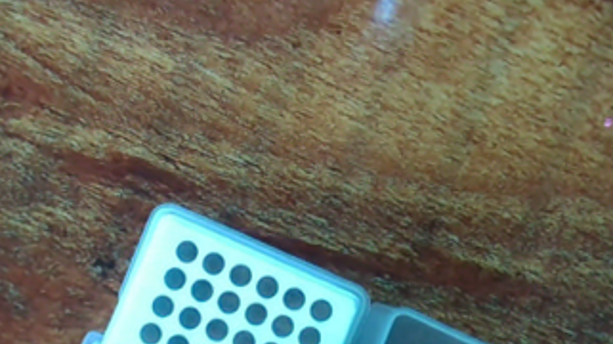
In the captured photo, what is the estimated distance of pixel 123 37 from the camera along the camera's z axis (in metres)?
0.368

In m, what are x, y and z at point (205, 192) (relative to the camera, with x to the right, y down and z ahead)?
(-0.043, 0.009, 0.365)

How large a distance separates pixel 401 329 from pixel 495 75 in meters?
0.121

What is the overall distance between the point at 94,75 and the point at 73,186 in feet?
0.158

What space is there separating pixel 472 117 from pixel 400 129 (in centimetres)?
3.2

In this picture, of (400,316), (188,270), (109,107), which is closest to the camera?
(188,270)

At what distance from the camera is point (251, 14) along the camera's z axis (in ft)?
1.227

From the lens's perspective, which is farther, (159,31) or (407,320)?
(159,31)

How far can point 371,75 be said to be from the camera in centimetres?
37.7

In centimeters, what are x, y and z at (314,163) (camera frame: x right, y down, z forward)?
(0.3, -0.4, 37.0)

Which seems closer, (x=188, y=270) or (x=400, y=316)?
(x=188, y=270)

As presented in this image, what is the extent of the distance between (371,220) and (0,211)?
15.7 centimetres

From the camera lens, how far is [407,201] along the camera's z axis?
0.373 meters

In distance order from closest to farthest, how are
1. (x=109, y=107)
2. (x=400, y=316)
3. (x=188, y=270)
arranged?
(x=188, y=270) → (x=400, y=316) → (x=109, y=107)

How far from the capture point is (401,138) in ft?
1.231

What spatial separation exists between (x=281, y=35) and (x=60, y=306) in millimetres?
149

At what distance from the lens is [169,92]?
0.367 metres

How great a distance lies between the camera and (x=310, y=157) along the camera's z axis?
370 mm

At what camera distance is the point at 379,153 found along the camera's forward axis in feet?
1.226

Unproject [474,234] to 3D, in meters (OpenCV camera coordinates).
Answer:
(0.072, 0.027, 0.374)

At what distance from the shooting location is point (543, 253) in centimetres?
37.7

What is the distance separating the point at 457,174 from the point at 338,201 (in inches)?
2.07

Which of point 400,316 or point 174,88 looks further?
point 174,88
